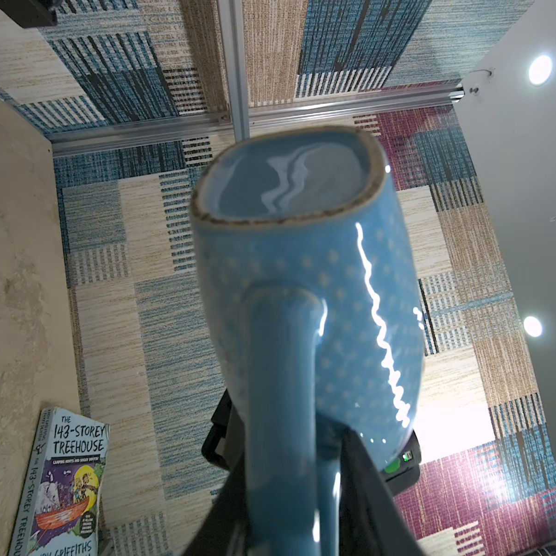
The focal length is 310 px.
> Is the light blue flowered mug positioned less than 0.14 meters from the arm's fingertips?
yes
